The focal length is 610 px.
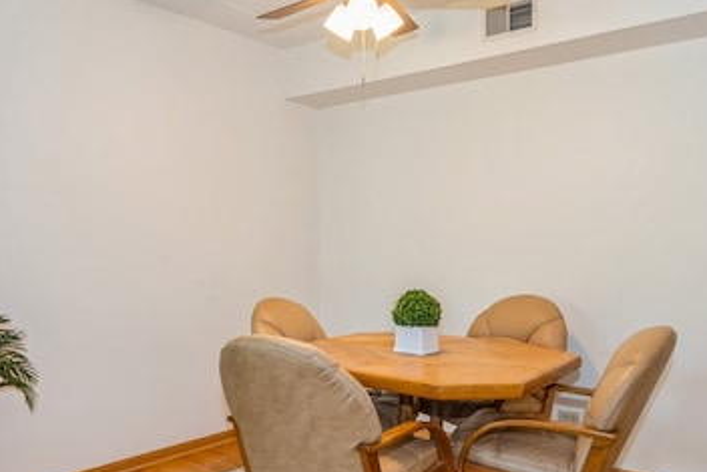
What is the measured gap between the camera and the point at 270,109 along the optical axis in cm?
444

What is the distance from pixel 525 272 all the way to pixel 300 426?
2274 millimetres

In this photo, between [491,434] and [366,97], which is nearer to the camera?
[491,434]

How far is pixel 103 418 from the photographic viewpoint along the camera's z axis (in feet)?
10.9

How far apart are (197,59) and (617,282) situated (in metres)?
2.86

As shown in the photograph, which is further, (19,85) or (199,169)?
(199,169)

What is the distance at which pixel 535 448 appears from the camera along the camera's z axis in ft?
7.51

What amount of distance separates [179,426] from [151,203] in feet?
4.61

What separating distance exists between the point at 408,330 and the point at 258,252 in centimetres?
187

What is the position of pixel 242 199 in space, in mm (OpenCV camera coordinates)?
(-780, -245, 4220)

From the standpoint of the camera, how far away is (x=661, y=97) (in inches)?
133

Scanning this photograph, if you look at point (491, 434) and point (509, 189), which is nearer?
point (491, 434)

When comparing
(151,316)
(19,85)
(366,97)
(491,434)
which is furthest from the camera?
(366,97)

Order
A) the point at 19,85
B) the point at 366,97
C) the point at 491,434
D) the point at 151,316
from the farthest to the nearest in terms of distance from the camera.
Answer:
1. the point at 366,97
2. the point at 151,316
3. the point at 19,85
4. the point at 491,434

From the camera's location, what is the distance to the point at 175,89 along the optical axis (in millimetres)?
3795

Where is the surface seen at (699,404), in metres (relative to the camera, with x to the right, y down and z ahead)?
(1.77, 0.87, 3.21)

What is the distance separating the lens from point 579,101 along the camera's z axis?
3.64 metres

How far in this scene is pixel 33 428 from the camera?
2998mm

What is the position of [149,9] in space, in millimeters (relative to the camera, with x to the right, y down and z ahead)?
(-1221, -1346, 3649)

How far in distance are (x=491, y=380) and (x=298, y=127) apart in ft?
9.75

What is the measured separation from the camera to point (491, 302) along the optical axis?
3.91m

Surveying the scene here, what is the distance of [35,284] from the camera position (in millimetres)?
3049

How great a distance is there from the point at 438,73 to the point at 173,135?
1.69m
